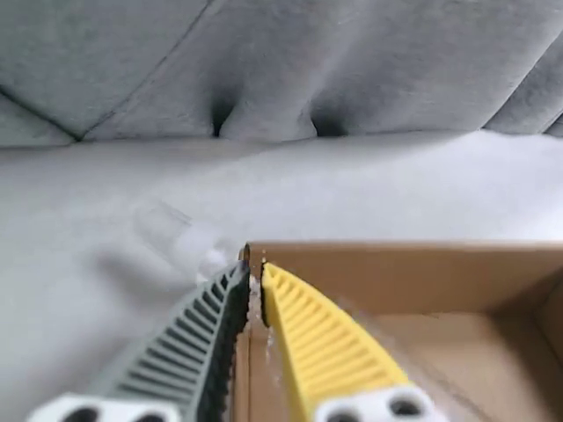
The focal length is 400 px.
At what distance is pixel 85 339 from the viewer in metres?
0.208

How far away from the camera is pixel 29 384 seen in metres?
0.187

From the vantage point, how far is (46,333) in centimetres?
20.9

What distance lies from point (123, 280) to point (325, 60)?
17.6 centimetres

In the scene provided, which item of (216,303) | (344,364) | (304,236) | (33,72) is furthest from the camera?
(304,236)

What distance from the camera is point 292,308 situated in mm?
106

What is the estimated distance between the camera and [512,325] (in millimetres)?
212

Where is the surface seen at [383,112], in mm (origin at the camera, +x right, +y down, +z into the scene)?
(71, -71, 283)

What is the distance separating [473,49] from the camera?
0.233m

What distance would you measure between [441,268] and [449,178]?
14.5cm

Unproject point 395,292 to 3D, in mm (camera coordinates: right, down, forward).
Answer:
(55, 39, 193)

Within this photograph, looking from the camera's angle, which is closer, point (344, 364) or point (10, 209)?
point (344, 364)

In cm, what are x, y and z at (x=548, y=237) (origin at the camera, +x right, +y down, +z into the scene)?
(18.5, 1.8, 27.7)

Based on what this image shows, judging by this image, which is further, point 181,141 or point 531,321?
point 181,141

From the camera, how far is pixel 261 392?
170mm

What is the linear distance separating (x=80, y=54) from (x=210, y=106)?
0.079 metres

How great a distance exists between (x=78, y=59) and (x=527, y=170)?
328mm

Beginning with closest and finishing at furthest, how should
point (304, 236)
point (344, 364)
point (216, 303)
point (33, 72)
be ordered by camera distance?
point (344, 364) → point (216, 303) → point (33, 72) → point (304, 236)

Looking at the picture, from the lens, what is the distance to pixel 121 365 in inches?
3.34

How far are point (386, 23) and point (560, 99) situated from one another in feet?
0.583

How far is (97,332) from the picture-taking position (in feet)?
0.694

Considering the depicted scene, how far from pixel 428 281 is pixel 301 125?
5.64 inches
